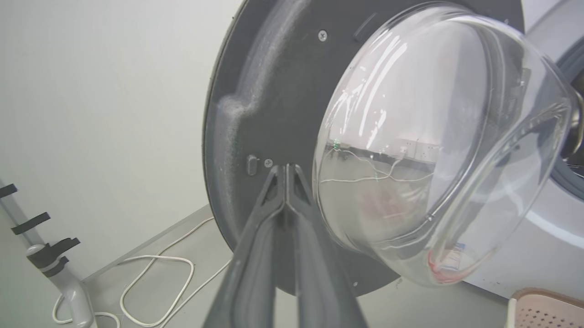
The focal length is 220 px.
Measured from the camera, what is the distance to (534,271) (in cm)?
44.1

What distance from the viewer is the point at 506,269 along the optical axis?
18.79 inches

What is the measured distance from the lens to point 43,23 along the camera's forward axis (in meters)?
0.491

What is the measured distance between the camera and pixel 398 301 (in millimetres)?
582

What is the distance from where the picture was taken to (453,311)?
1.756ft
